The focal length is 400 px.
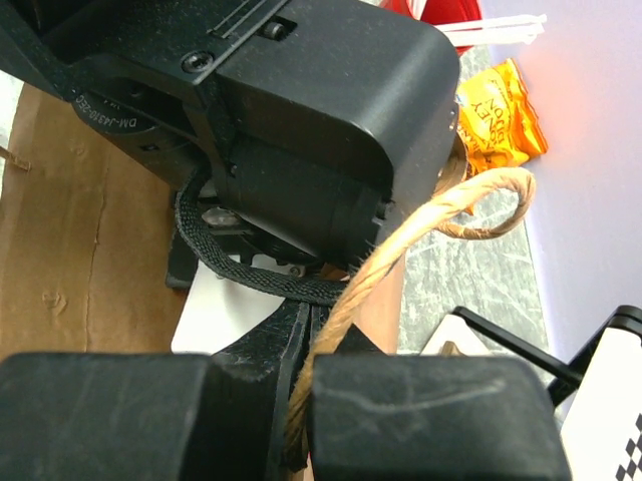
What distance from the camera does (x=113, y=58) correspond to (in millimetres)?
95

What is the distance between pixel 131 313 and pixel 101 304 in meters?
0.022

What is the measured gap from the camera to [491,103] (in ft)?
1.981

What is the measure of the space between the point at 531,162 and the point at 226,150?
651 mm

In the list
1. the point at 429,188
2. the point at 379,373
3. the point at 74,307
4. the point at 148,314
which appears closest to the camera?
the point at 379,373

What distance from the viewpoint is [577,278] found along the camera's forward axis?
0.598 meters

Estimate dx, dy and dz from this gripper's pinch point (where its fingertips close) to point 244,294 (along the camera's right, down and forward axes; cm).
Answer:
(-3.8, 1.0, 5.2)

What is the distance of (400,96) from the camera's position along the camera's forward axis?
0.082m

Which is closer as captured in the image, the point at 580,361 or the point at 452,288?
the point at 580,361

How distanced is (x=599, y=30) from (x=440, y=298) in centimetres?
42.1

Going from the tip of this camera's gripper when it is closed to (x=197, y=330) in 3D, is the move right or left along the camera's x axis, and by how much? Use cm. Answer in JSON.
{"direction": "left", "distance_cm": 6.0}

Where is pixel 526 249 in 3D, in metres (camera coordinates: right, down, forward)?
(0.323, 0.017, 0.642)

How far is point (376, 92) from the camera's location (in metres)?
0.082

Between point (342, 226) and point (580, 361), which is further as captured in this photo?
point (580, 361)

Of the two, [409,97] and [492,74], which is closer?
[409,97]

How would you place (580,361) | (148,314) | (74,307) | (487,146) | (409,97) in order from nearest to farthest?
(409,97) < (74,307) < (148,314) < (580,361) < (487,146)

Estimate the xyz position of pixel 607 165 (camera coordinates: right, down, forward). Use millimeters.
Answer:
(387, -101, 541)

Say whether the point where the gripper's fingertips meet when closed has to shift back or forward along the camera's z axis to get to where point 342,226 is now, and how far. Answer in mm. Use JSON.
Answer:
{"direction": "back", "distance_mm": 47}

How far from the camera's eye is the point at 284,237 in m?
0.118

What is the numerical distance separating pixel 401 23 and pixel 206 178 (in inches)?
3.21

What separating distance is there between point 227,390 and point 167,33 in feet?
0.301

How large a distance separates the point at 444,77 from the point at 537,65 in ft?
2.116

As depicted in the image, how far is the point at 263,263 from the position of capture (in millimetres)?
202

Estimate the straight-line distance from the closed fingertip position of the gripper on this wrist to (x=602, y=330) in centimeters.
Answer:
35.7

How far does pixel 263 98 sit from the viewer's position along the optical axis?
88mm

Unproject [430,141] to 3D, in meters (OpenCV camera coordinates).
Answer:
(0.025, -0.023, 0.094)

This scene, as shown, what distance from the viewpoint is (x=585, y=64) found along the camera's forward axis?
0.548m
